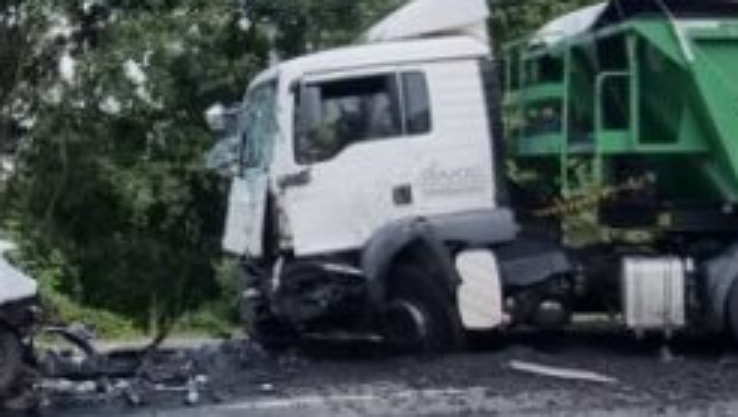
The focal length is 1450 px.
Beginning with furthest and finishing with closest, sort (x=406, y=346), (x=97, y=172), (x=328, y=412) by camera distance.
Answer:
(x=97, y=172) → (x=406, y=346) → (x=328, y=412)

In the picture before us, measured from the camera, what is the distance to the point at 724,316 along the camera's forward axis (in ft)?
40.2

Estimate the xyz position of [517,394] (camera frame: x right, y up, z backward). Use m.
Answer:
(1.05, -1.34, -10.64)

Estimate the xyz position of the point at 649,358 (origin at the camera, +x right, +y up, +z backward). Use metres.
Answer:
(2.30, -1.24, -12.37)

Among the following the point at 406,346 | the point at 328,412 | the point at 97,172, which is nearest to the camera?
the point at 328,412

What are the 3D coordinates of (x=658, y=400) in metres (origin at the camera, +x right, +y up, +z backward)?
(2.01, -1.35, -10.49)

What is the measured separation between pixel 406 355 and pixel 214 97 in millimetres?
11113

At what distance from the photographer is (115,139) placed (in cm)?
2283

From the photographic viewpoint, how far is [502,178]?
12.4 m

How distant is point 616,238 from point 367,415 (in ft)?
12.4

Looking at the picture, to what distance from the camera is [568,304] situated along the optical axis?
41.6 ft

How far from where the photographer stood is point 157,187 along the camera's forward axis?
2236cm

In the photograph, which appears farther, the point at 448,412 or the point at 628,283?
the point at 628,283

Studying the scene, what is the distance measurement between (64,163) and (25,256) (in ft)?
6.59

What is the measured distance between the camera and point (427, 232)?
471 inches

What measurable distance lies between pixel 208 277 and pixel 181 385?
482 inches

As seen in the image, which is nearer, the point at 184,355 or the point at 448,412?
the point at 448,412

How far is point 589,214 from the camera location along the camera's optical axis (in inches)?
499

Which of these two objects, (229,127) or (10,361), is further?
(229,127)

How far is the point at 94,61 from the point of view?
880 inches

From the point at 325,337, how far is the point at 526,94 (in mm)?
3068

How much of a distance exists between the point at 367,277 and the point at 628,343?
2.80 m

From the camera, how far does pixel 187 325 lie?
20.4 metres
